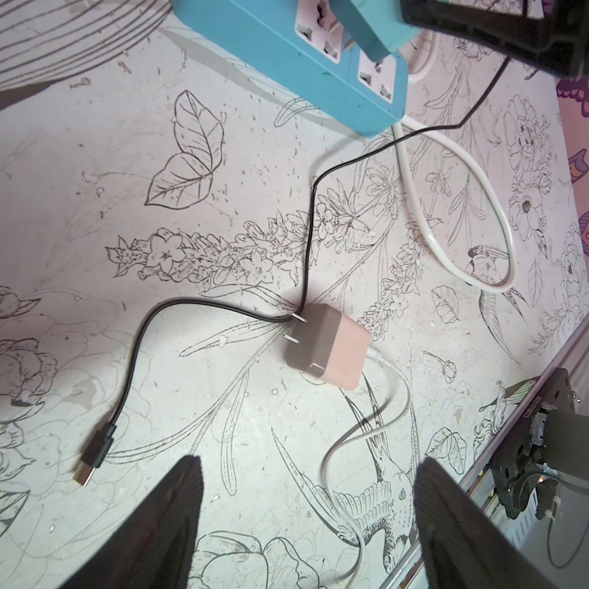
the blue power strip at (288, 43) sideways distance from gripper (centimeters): left 1.2
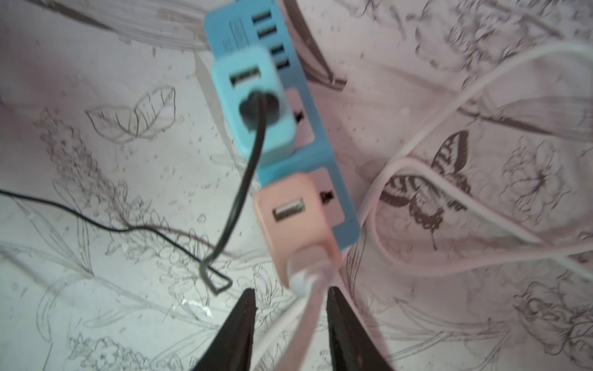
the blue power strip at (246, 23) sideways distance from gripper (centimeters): left 3.0
